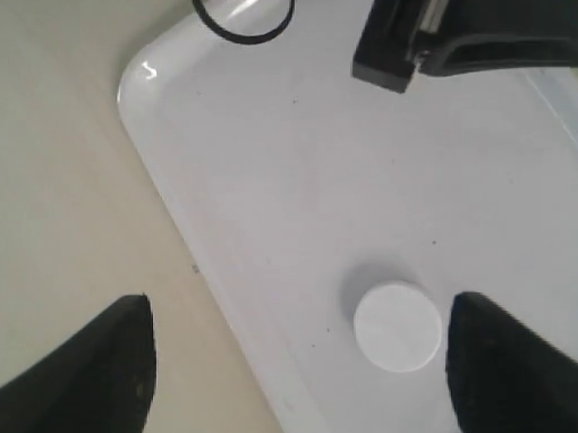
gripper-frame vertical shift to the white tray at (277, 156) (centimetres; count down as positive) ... 2
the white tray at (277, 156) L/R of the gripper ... left
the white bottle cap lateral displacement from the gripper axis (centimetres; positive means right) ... 5
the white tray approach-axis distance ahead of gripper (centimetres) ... 19
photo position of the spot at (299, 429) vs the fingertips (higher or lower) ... lower
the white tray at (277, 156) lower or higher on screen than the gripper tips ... higher
